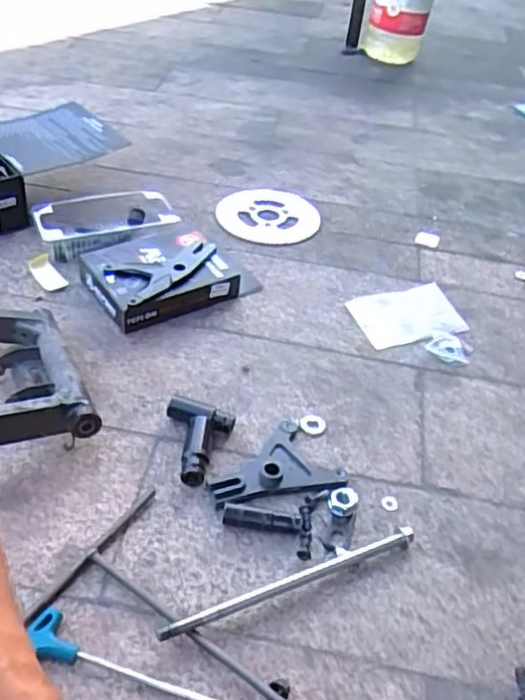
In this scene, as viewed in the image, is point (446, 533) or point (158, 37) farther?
point (158, 37)

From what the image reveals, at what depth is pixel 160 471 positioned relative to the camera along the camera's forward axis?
68.1 cm

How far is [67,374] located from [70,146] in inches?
18.54

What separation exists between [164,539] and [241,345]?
295 millimetres

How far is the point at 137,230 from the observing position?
0.937m

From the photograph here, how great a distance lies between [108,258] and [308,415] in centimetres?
35.1

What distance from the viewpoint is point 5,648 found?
222 mm

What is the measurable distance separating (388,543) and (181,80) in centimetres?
122.4

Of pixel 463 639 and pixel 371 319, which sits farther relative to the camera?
pixel 371 319

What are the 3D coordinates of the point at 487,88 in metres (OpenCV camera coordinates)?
(0.542, -0.630, 1.610)

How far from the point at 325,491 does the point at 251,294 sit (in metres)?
0.334

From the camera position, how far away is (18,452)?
2.208 feet

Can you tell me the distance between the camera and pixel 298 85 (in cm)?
154.7

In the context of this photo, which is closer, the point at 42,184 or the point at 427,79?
the point at 42,184

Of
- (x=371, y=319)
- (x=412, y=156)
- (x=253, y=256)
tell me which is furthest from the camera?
(x=412, y=156)

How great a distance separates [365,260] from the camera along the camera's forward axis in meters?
1.027

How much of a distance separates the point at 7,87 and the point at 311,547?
1153mm

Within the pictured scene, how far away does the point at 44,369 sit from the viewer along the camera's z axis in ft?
2.458

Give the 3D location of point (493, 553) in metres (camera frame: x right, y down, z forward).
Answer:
(0.228, 0.201, 0.657)

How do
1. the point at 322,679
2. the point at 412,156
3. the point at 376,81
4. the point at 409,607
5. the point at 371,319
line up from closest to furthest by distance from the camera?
the point at 322,679, the point at 409,607, the point at 371,319, the point at 412,156, the point at 376,81

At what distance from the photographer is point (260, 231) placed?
1.058 m

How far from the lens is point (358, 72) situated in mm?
1623

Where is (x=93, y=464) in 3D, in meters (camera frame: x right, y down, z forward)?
(-0.177, 0.120, 0.680)
